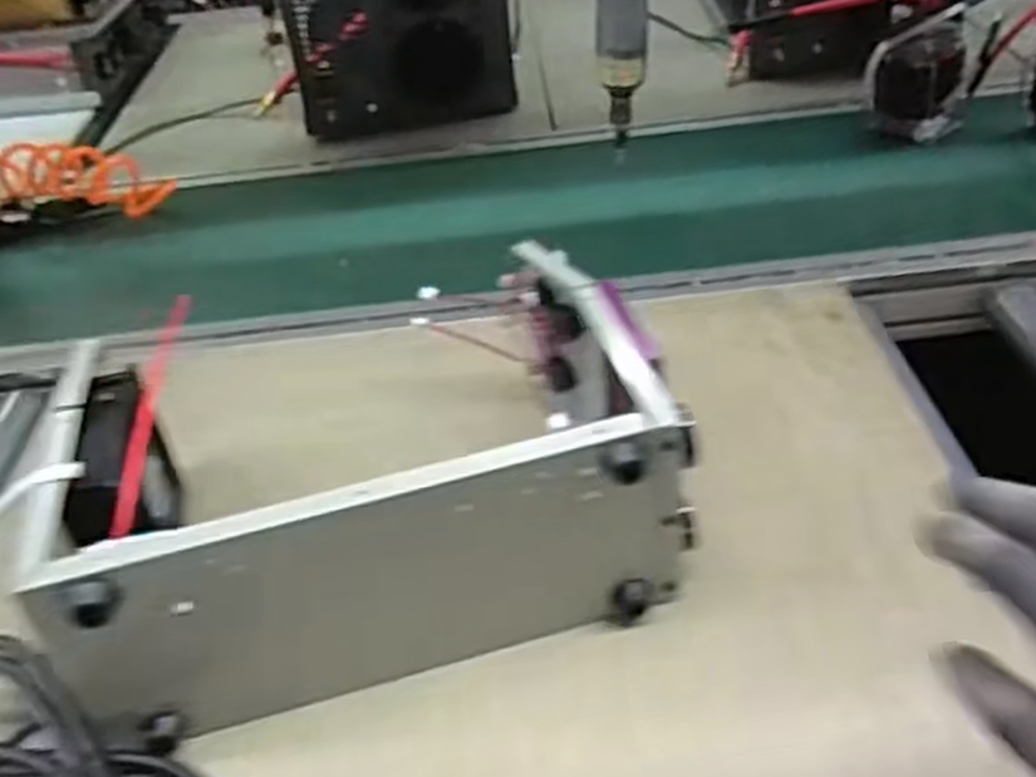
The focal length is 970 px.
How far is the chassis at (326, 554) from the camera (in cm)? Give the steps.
Endpoints: (74, 691), (668, 387)
True span: about 42.1 cm
Span in pixels = sqrt((668 - 74)^2 + (691 - 387)^2) = 667 px
Distance = focal length * true span / span in pixels = 970 * 42.1 / 667 = 61.2 cm
